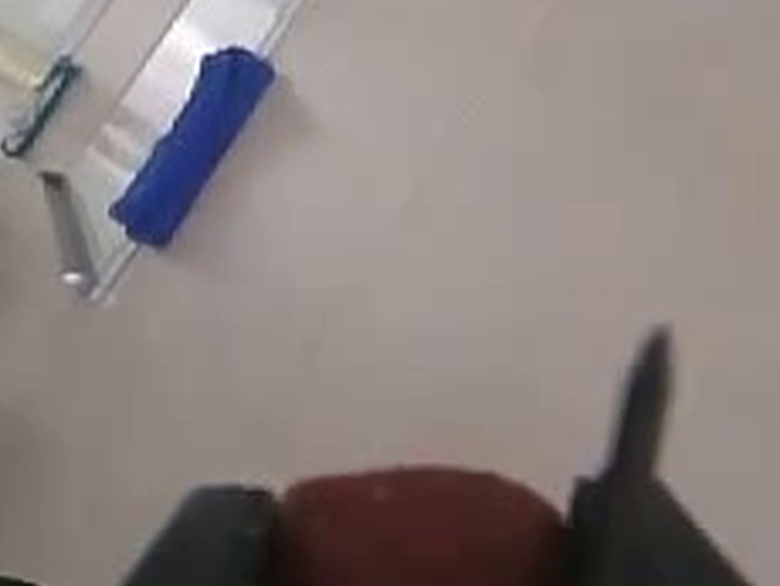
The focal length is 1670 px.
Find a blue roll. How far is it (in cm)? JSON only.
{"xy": [235, 82], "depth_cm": 123.6}
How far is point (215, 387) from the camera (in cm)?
97.0
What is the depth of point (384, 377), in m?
0.788
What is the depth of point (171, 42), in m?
1.577
